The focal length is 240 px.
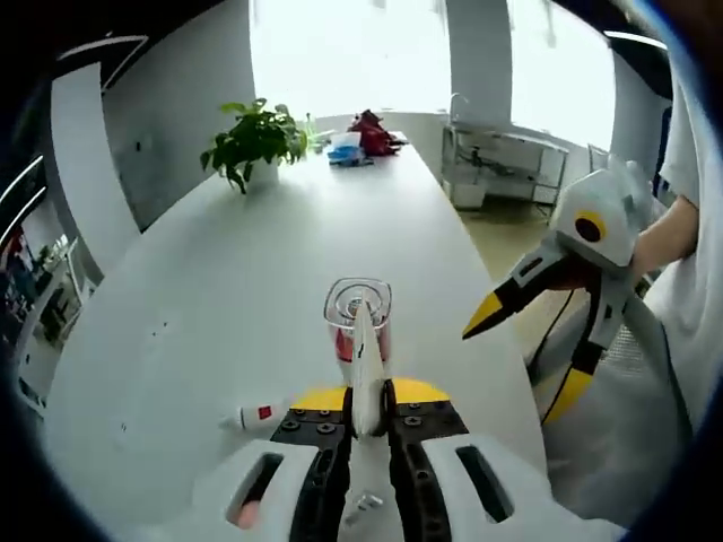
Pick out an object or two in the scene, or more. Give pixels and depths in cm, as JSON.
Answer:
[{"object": "potted plant", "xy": [258, 138], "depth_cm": 62.6}, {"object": "bottle", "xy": [342, 340], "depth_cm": 14.3}, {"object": "small white tube", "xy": [258, 416], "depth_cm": 20.3}]

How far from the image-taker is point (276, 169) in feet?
2.549

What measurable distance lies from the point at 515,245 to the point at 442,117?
4.113ft

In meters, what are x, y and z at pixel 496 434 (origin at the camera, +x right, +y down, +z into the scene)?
(0.146, 0.184, 0.191)

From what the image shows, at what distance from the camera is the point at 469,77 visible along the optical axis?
4.756 ft

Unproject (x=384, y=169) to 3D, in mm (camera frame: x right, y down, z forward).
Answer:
(66, -365, 815)

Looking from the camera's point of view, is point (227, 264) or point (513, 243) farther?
point (513, 243)

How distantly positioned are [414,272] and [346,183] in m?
0.458

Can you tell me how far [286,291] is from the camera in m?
0.384

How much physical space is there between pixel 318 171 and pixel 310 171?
3.5cm

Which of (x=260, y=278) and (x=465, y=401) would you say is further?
(x=260, y=278)

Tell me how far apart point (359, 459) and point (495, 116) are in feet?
8.222

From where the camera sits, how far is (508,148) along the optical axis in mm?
1768

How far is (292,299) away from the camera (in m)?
0.368

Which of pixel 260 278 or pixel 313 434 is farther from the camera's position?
pixel 260 278

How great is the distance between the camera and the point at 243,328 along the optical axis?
329 millimetres

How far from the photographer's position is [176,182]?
2.028 m

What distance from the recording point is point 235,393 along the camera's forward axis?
24.7 centimetres
